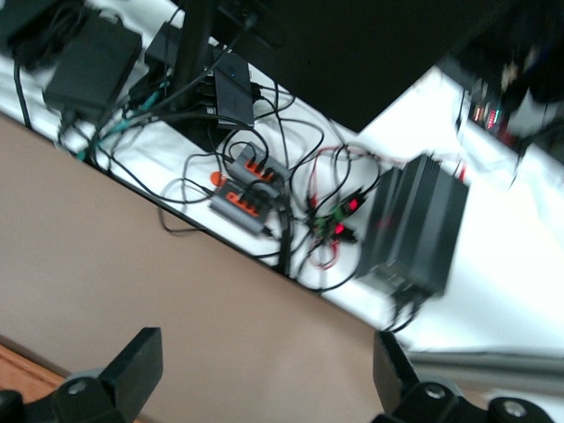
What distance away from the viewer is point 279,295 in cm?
58.4

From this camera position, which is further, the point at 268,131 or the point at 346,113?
the point at 268,131

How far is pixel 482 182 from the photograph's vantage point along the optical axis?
2.838 feet

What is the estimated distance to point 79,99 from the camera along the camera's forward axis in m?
0.547

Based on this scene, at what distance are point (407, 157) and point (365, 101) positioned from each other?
330 mm

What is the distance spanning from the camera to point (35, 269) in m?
0.473

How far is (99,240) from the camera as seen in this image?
51.4 centimetres

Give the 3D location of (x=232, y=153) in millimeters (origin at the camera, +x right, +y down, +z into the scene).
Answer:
(-86, -101, 639)

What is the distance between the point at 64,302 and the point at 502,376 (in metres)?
0.569

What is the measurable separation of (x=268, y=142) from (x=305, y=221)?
164 mm

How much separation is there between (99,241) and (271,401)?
0.339 metres

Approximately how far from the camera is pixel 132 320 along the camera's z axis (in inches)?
19.47

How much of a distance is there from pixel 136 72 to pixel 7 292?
1.280ft

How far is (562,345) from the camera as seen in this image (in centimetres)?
78.5

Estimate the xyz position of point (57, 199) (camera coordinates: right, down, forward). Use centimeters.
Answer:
(-31.6, -1.7, 51.1)

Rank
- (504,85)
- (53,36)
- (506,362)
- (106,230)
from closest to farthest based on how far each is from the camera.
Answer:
(506,362), (106,230), (53,36), (504,85)

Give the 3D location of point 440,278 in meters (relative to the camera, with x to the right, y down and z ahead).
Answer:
(0.263, 0.111, 0.587)

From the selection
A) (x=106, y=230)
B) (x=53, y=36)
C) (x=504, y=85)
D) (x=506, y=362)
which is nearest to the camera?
(x=506, y=362)

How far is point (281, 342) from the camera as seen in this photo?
0.558 m

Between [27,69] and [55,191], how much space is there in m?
0.209

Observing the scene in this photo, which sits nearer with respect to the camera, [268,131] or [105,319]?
[105,319]

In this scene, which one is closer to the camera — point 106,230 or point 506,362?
point 506,362

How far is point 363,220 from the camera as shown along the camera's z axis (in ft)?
2.303
